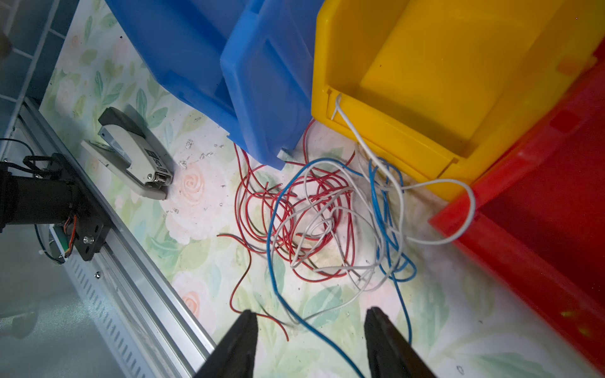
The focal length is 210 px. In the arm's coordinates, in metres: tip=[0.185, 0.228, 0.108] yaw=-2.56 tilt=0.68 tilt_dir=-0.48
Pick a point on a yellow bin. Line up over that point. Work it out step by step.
Yellow bin: pixel (448, 74)
Going straight down, the gripper lands at: (346, 272)
Gap right in the picture ≈ 0.082 m
Gap up in the picture ≈ 0.147 m
Picture right, in the arm's axes = (cos(yaw), sin(yaw)) = (cos(-2.56), sin(-2.56)) = (-0.836, -0.549)
Picture up, in the arm's axes = (-sin(yaw), cos(yaw)) = (0.549, -0.836)
Move = gap right * picture right + gap up * picture up = 0.082 * (-0.836, -0.549) + 0.147 * (0.549, -0.836) = (0.012, -0.168) m
Goal = tip + move = (0.185, 0.228) + (0.012, -0.168) = (0.197, 0.060) m
Length of the move = sqrt(0.012^2 + (-0.168)^2) = 0.168 m
Lined up to begin with (within 0.02 m)? 0.168 >= 0.02, so no
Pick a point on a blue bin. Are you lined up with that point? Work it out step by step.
Blue bin: pixel (227, 53)
Going straight down, the gripper lands at: (346, 272)
Gap right in the picture ≈ -0.033 m
Gap up in the picture ≈ 0.114 m
Picture right, in the arm's axes = (cos(yaw), sin(yaw)) = (cos(-2.56), sin(-2.56)) = (-0.836, -0.549)
Picture up, in the arm's axes = (-sin(yaw), cos(yaw)) = (0.549, -0.836)
Move = gap right * picture right + gap up * picture up = -0.033 * (-0.836, -0.549) + 0.114 * (0.549, -0.836) = (0.090, -0.077) m
Goal = tip + move = (0.185, 0.228) + (0.090, -0.077) = (0.275, 0.151) m
Length of the move = sqrt(0.090^2 + (-0.077)^2) = 0.118 m
Lined up (within 0.02 m)? 0.118 >= 0.02, so no
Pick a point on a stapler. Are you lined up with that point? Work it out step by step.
Stapler: pixel (127, 155)
Going straight down, the gripper lands at: (346, 272)
Gap right in the picture ≈ -0.270 m
Gap up in the picture ≈ 0.115 m
Picture right, in the arm's axes = (cos(yaw), sin(yaw)) = (cos(-2.56), sin(-2.56)) = (-0.836, -0.549)
Picture up, in the arm's axes = (-sin(yaw), cos(yaw)) = (0.549, -0.836)
Move = gap right * picture right + gap up * picture up = -0.270 * (-0.836, -0.549) + 0.115 * (0.549, -0.836) = (0.289, 0.052) m
Goal = tip + move = (0.185, 0.228) + (0.289, 0.052) = (0.474, 0.280) m
Length of the move = sqrt(0.289^2 + 0.052^2) = 0.294 m
Lined up (within 0.02 m)? 0.294 >= 0.02, so no
